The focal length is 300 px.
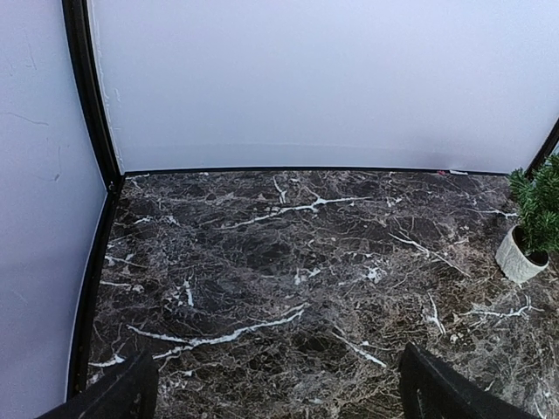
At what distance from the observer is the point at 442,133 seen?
1.968 feet

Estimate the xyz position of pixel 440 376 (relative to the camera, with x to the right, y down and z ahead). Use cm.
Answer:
(4.7, 4.6, 6.6)

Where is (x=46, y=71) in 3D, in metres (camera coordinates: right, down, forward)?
(-0.297, -0.184, 0.287)

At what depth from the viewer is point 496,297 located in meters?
0.404

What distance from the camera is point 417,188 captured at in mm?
581

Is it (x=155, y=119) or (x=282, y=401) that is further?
(x=155, y=119)

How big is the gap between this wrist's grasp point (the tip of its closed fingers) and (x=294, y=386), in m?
0.258

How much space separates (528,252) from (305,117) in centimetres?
49.9

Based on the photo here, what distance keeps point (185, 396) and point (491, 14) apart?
80.5 centimetres

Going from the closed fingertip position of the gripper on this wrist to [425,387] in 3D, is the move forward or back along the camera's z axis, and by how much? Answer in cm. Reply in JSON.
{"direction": "back", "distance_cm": 2.2}

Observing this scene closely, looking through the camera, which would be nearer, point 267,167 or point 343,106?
point 343,106

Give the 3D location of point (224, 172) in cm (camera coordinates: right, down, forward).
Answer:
(-9.0, -7.1, 55.1)

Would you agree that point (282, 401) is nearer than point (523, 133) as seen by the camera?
Yes

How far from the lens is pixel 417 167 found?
2.177 ft

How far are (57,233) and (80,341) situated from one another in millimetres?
153

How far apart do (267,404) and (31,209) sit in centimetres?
35.4

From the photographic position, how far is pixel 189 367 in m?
0.306

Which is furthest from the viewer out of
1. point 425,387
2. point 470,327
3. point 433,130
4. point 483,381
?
point 433,130

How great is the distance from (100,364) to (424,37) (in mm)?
711

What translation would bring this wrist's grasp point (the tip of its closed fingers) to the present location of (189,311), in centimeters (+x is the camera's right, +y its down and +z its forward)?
(-10.7, 7.4, 26.5)

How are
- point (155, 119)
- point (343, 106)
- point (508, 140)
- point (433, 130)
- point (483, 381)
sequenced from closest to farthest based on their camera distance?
point (483, 381) < point (155, 119) < point (343, 106) < point (433, 130) < point (508, 140)

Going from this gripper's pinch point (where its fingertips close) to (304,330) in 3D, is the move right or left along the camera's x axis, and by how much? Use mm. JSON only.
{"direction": "right", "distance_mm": 38}

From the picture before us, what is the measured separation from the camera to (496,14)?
0.390 metres

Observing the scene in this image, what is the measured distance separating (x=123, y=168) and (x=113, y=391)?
0.559m

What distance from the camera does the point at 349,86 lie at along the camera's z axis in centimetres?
49.7

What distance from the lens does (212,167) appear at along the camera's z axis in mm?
582

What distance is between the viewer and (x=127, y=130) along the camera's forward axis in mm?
490
